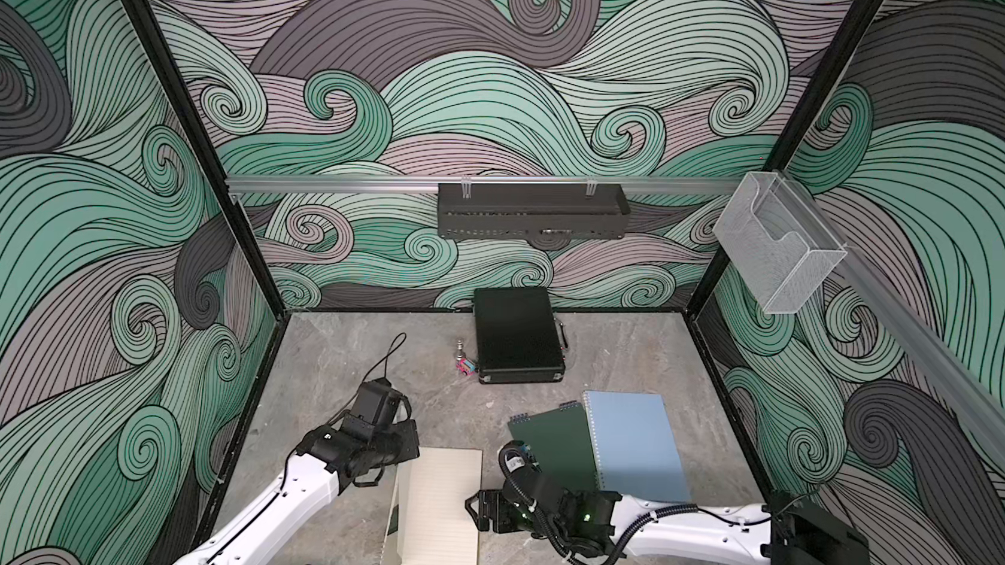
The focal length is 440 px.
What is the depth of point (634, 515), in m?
0.557
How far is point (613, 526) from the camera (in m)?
0.557
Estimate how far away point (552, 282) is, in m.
1.223
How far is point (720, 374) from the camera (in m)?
1.155
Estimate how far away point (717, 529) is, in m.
0.477
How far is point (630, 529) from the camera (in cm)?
53.8
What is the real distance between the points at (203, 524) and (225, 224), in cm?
66.5
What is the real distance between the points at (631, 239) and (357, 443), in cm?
86.7
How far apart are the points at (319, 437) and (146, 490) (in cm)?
44.3
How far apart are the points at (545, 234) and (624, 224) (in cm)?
16.2
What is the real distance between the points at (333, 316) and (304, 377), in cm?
21.3
